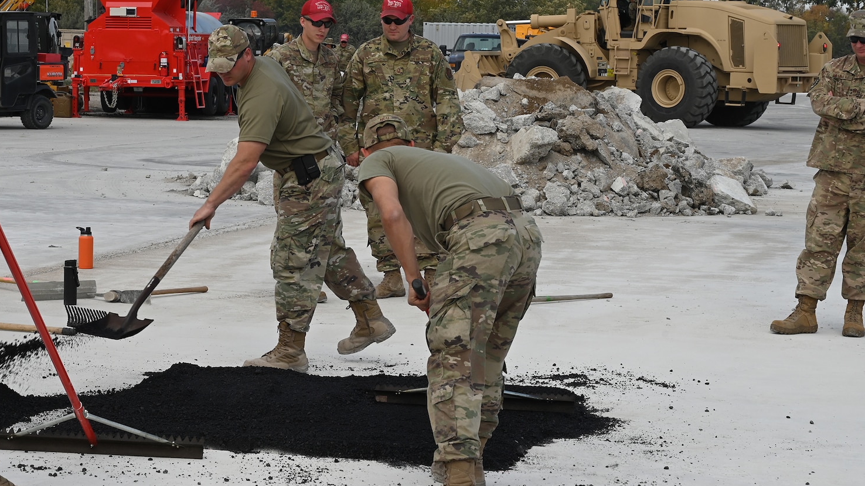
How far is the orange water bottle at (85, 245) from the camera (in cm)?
887.5
